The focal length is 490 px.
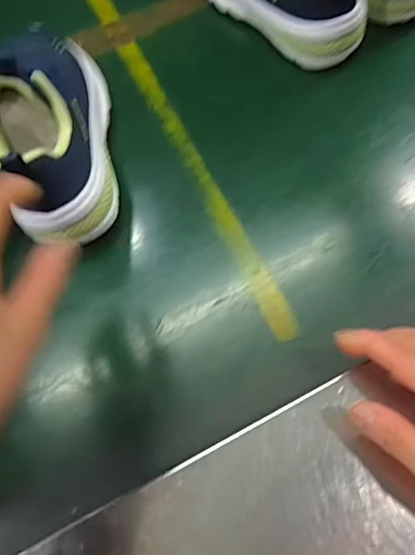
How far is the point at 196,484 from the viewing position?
11.69 inches

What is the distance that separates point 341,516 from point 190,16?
442 mm

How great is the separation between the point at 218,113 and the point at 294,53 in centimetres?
8.6

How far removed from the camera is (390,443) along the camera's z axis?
0.840ft

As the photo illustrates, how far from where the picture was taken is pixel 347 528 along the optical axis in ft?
0.926

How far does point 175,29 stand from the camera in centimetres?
46.6

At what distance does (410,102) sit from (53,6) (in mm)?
668

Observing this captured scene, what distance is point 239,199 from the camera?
0.398 metres

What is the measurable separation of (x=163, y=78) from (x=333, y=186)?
0.189 m

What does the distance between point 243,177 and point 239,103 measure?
7.7 centimetres

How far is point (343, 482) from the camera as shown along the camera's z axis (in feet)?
0.950

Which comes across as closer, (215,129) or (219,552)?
(219,552)

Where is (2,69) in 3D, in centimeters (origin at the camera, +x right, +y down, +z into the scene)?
(-13.1, -13.4, 32.2)

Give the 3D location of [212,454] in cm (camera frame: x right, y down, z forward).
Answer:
(0.4, 10.6, 30.2)

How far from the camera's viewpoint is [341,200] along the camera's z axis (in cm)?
38.3

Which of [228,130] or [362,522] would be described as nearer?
[362,522]

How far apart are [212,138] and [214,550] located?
1.007 feet

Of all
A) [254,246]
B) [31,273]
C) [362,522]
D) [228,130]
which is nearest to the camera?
[31,273]

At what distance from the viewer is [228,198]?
0.399 meters

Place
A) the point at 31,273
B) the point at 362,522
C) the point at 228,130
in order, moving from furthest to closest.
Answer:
1. the point at 228,130
2. the point at 362,522
3. the point at 31,273

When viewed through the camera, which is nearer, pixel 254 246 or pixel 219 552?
pixel 219 552

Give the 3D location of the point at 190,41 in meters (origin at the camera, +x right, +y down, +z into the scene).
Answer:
(-0.016, -0.224, 0.460)

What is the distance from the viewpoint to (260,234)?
38.5 centimetres
